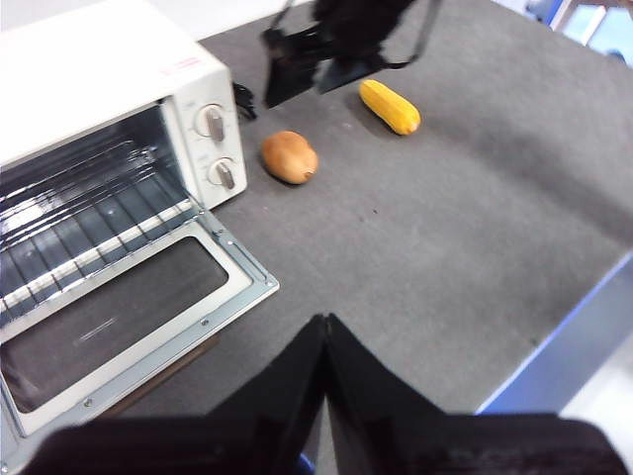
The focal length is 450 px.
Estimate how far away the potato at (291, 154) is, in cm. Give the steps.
Actual size ~ 7.0 cm
Edge pixels: (271, 175), (306, 139)
Apparent size = sqrt((306 - 271)**2 + (175 - 139)**2) = 50 px
Distance = focal length * actual size / apparent size = 450 * 7.0 / 50 = 63.0 cm
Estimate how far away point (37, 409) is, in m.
0.407
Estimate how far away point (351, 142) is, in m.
0.691
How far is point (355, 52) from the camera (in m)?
0.452
